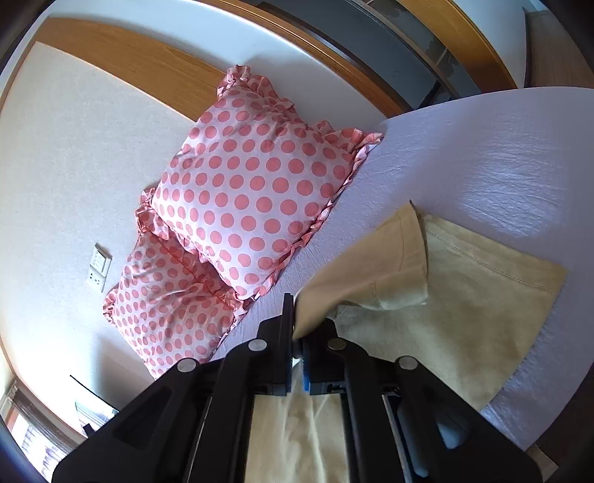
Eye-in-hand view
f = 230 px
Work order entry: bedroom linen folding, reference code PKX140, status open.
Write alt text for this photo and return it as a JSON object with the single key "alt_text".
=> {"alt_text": "Wide-angle view past a black gripper holding a beige cloth over a bed with two pink polka-dot pillows."}
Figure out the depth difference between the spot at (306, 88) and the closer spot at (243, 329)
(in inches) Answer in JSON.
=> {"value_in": 3.6}
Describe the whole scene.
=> A black gripper is pinching a tan piece of fabric above a bed covered in a pale lilac sheet. Two ruffled pillows with pink dots rest near the head of the bed, beside a pale wall with wood trim. The wide-angle view is tilted, with a white wall fixture at the left and a bright window in the lower left corner.
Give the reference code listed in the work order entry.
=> The reference code is PKX140.
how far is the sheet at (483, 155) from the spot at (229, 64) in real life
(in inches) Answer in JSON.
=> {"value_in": 24.6}
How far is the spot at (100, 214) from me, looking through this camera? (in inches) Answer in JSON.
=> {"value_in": 20.5}
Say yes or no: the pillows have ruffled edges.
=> Yes, the pillows have ruffled edges.
